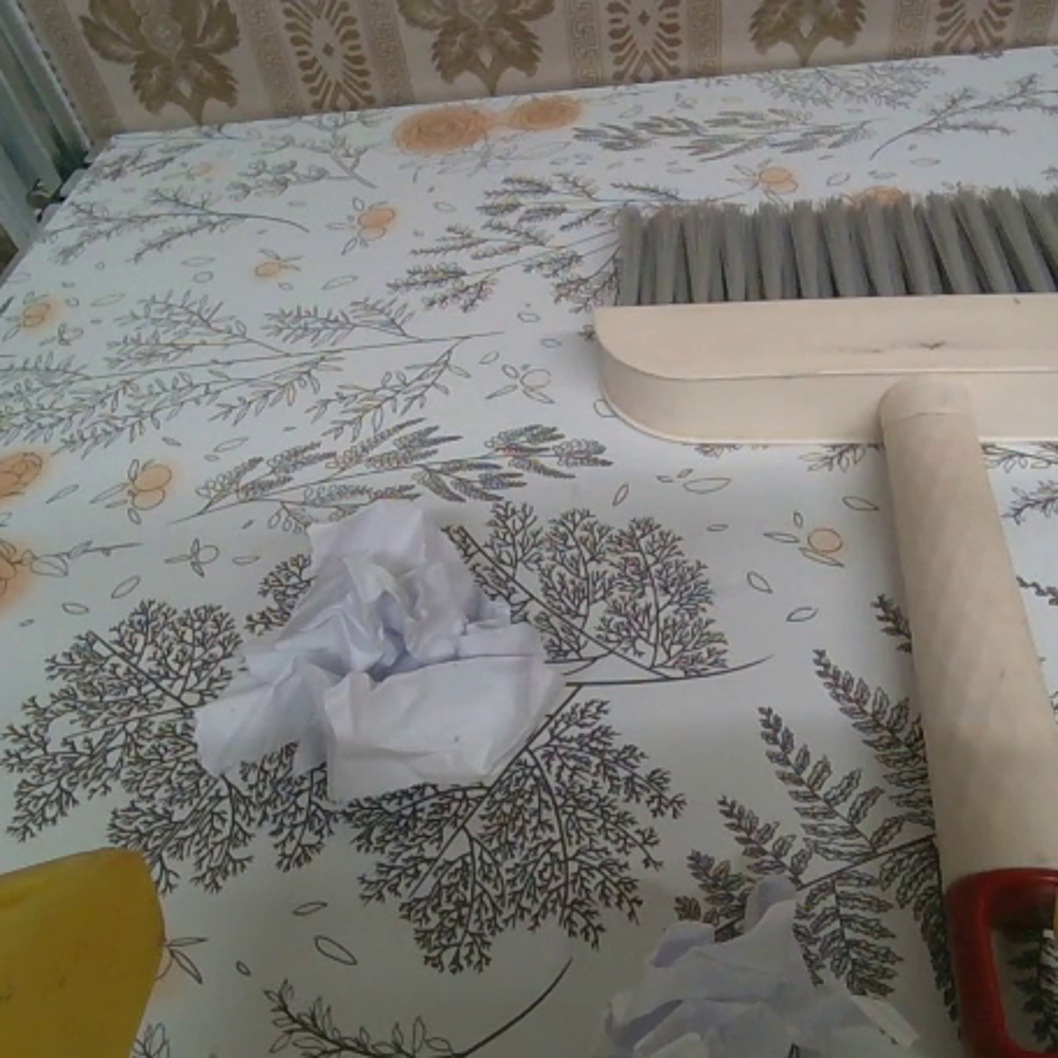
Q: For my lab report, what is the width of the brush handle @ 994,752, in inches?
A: About 0.8 in
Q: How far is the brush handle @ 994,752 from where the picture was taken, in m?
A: About 0.153 m
